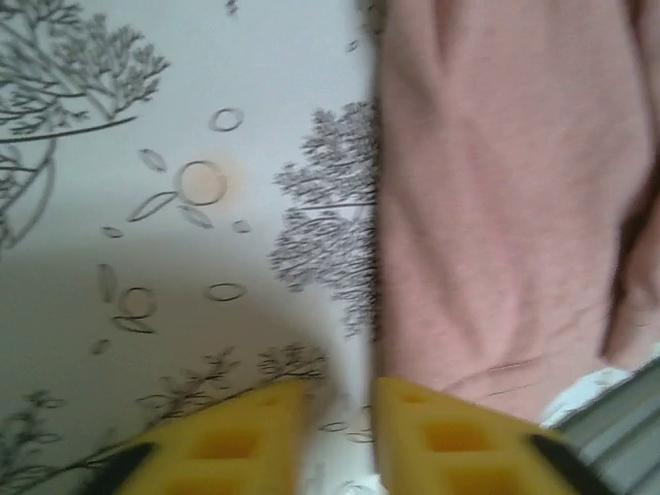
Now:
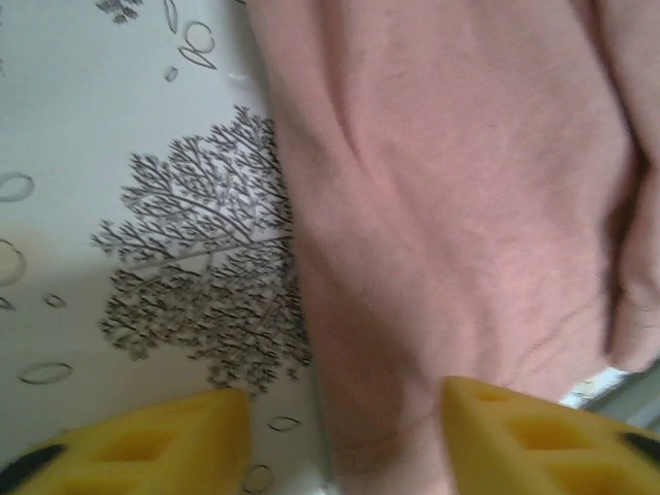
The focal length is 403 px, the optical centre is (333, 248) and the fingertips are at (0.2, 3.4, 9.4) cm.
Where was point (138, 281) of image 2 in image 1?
[304, 219]
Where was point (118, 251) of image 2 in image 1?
[293, 190]
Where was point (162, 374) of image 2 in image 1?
[310, 307]
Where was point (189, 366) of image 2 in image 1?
[330, 305]
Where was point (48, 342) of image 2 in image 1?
[232, 263]
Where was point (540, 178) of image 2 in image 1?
[580, 178]
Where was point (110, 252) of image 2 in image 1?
[287, 190]
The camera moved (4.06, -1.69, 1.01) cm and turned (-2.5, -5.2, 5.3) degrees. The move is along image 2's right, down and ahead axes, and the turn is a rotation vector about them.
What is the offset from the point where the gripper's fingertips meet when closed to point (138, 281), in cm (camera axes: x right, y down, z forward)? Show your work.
In image 1: (304, 219)
Lens distortion: small
With the camera's turn undone = (304, 219) rotated by (2.5, 5.2, -5.3) degrees = (337, 202)
Parallax in x = 337 - 138 = 199 px
Pixels from centre = 337 - 333 = 4 px
Depth = (focal length × move right - pixels from centre × move ahead) / parallax = (403 × 4.06 - 4 × 1.01) / 199 = (1636.18 - 4.04) / 199 = 1632.14 / 199 = 8.2 cm
Right of the camera = (x - centre x) × depth / focal length = (138 - 333) × 8.2 / 403 = -4.0 cm
Down from the camera = (y - centre y) × depth / focal length = (281 - 248) × 8.2 / 403 = 0.7 cm
From the fingertips = (right, down, depth) - fingertips = (-4.0, 0.7, 8.2) - (0.2, 3.4, 9.4) = (-4.2, -2.7, -1.2) cm
Would the fingertips close on that exact spot? no
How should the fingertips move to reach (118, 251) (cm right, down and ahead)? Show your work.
In image 1: (293, 190)
Lens distortion: small
With the camera's turn undone = (293, 190) rotated by (2.5, 5.2, -5.3) degrees = (324, 175)
Parallax in x = 324 - 118 = 206 px
Pixels from centre = 324 - 333 = -9 px
Depth = (focal length × move right - pixels from centre × move ahead) / parallax = (403 × 4.06 - (-9) × 1.01) / 206 = (1636.18 - (-9.09)) / 206 = 1645.27 / 206 = 8.0 cm
Right of the camera = (x - centre x) × depth / focal length = (118 - 333) × 8.0 / 403 = -4.3 cm
Down from the camera = (y - centre y) × depth / focal length = (251 - 248) × 8.0 / 403 = 0.1 cm
From the fingertips = (right, down, depth) - fingertips = (-4.3, 0.1, 8.0) - (0.2, 3.4, 9.4) = (-4.5, -3.3, -1.4) cm
Would the fingertips close on that exact spot? no
